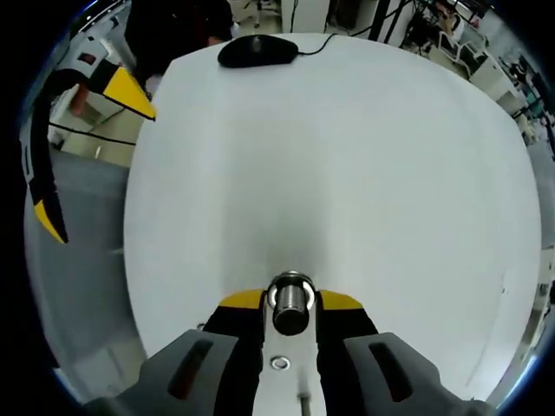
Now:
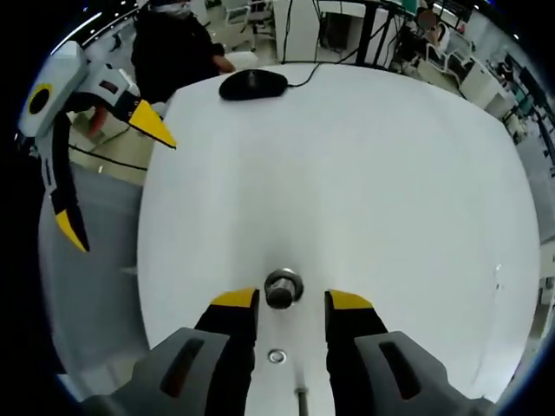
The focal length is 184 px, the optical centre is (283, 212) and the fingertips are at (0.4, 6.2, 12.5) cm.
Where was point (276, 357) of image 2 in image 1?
[279, 364]
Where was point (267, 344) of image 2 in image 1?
[271, 349]
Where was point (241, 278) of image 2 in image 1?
[238, 272]
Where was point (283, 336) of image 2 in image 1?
[287, 342]
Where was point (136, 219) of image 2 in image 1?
[122, 202]
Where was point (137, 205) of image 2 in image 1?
[123, 187]
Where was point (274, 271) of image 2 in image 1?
[281, 273]
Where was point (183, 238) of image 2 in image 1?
[171, 225]
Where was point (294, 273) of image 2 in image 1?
[300, 273]
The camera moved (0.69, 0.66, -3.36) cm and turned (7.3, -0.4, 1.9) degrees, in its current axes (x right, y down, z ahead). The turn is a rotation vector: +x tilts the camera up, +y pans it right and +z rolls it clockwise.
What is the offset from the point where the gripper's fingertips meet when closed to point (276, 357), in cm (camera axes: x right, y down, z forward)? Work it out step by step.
In image 1: (279, 364)
Lens distortion: too large to triangulate
Depth ≈ 15.2 cm
Right of the camera ≈ -0.7 cm
Down from the camera ≈ 15.6 cm
From the fingertips = (right, down, depth) - fingertips = (-0.7, 15.6, 15.2) - (0.4, 6.2, 12.5) = (-1.1, 9.4, 2.7) cm
Would closing now pinch that exact spot? no
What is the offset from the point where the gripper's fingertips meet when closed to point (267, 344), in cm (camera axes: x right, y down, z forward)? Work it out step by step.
In image 1: (271, 349)
Lens distortion: large, but it has little effect on this depth
Corrected for the turn = (271, 349) rotated by (-7.3, 0.4, -1.9) degrees = (276, 390)
Parallax in y = 390 - 344 = 46 px
Pixels from centre = 390 - 212 = 178 px
Depth = (focal length * move down - pixels from centre * move ahead) / parallax = (184 * 0.66 - 178 * (-3.36)) / 46 = (121.44 - (-598.08)) / 46 = 719.52 / 46 = 15.6 cm
Right of the camera ≈ -1.7 cm
Down from the camera ≈ 13.8 cm
From the fingertips = (right, down, depth) - fingertips = (-1.7, 13.8, 15.6) - (0.4, 6.2, 12.5) = (-2.1, 7.6, 3.1) cm
Would closing now pinch that exact spot? no
